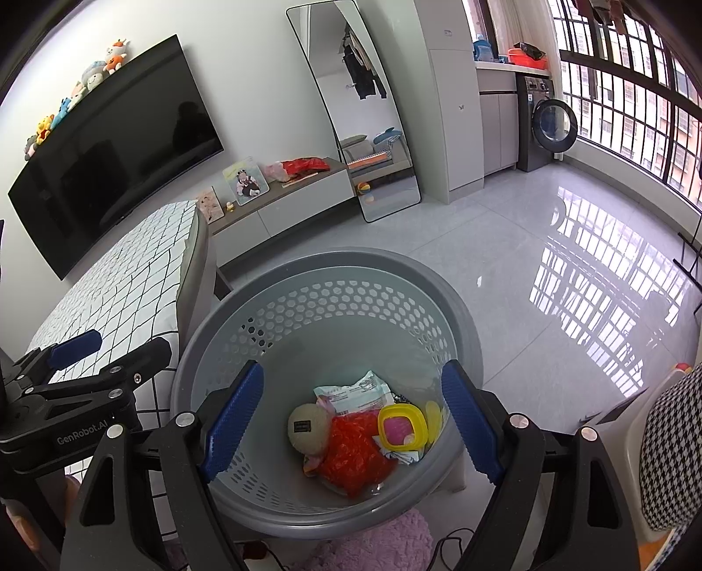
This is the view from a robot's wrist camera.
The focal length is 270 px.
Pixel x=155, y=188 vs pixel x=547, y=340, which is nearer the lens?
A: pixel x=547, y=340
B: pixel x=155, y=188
A
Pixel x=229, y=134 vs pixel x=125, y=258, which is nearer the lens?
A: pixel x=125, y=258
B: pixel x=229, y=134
A
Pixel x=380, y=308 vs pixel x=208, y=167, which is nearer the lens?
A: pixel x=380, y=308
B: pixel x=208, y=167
A
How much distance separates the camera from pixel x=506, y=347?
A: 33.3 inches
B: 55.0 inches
A
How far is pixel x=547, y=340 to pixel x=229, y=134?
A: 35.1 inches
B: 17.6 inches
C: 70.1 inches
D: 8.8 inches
C
